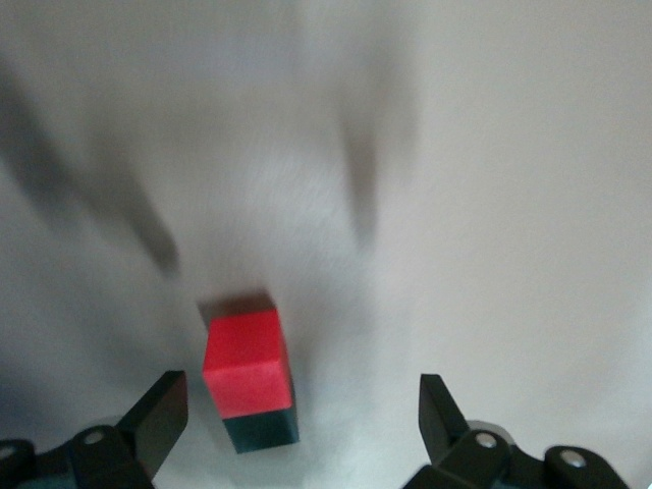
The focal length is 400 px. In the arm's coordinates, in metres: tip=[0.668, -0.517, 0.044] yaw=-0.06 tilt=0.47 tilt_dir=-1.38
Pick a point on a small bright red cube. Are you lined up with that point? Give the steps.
Small bright red cube: pixel (243, 358)
Where the gripper would land: (296, 318)
Gap right in the picture ≈ -0.024 m
Gap up in the picture ≈ 0.015 m, after correcting for the viewing angle (in raw pixels, the point is below the landing spot)
Picture right, in the arm's axes = (cos(yaw), sin(yaw)) = (cos(-0.06), sin(-0.06)) = (0.998, -0.060)
Picture up, in the arm's axes = (-sin(yaw), cos(yaw)) = (0.060, 0.998)
Move = gap right × picture right + gap up × picture up = -0.024 × (0.998, -0.060) + 0.015 × (0.060, 0.998) = (-0.023, 0.016) m
Target = tip + move = (0.668, -0.517) + (-0.023, 0.016) = (0.645, -0.501) m
Length of the move = √((-0.023)² + 0.016²) = 0.028 m
Lined up (within 0.02 m)? 0.028 ≥ 0.02, so no
